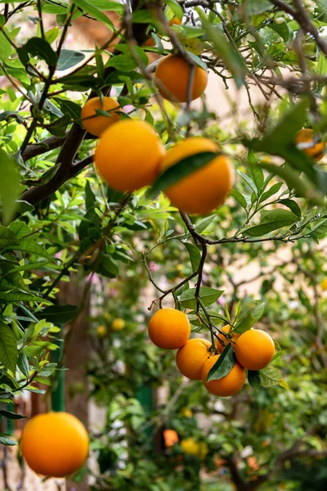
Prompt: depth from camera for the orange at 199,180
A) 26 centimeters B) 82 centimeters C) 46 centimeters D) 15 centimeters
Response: B) 82 centimeters

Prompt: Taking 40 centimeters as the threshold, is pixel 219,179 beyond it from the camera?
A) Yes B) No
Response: A) Yes

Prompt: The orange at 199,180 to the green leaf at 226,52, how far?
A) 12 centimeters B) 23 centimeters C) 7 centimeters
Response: A) 12 centimeters

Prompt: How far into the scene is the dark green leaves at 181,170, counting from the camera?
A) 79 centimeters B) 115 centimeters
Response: A) 79 centimeters

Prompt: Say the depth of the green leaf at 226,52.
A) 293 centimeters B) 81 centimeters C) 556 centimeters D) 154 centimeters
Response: B) 81 centimeters

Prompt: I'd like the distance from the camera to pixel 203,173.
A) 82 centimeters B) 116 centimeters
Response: A) 82 centimeters

